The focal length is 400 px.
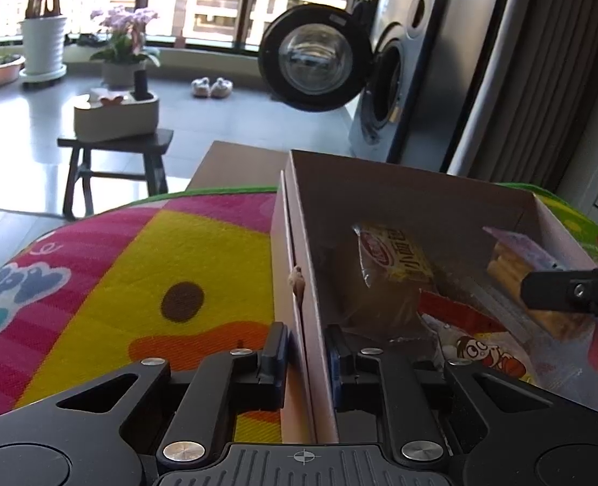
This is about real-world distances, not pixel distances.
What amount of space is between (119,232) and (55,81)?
241.6 cm

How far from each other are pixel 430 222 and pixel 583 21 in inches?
33.52

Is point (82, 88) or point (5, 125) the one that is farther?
point (82, 88)

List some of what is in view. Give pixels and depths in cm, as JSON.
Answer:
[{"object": "red-and-white cartoon wrapper", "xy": [479, 339], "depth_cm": 17.7}]

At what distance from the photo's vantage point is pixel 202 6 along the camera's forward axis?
7.354 feet

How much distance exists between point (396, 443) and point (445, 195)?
0.227 m

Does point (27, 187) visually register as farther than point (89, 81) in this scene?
No

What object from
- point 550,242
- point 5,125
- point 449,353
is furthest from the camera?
point 5,125

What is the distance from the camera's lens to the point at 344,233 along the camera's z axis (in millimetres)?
248

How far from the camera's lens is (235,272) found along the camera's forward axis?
0.240 m

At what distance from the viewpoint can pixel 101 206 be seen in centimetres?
114.3

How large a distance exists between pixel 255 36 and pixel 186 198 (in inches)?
96.98

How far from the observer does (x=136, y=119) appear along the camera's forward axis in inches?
38.77

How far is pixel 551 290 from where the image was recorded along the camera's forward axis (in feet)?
0.454

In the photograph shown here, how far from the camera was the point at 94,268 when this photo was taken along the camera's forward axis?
222 mm

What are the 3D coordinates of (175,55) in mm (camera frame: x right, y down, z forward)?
(-793, -1198, 2305)

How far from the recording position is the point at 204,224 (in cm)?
27.6

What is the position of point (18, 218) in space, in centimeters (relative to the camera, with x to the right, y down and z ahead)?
(-84.9, -6.9, 100.5)
